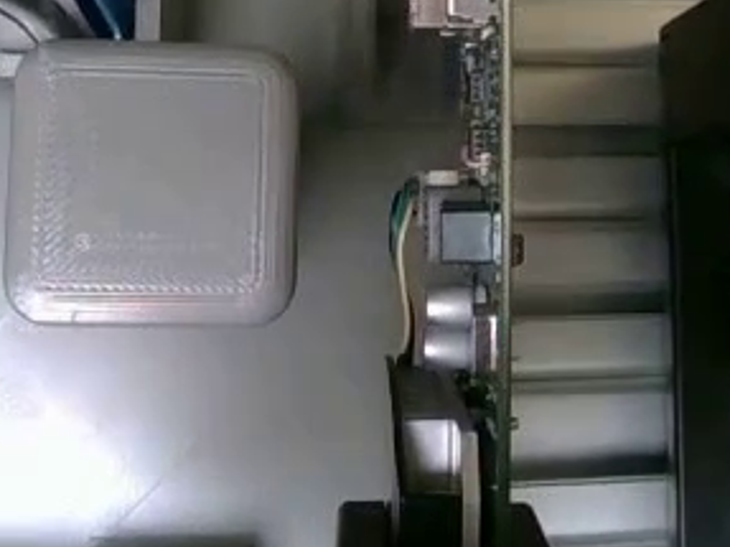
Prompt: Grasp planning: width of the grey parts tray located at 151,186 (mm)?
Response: Best guess: 28 mm.

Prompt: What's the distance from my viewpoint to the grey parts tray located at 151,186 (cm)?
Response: I'd say 9.8 cm.

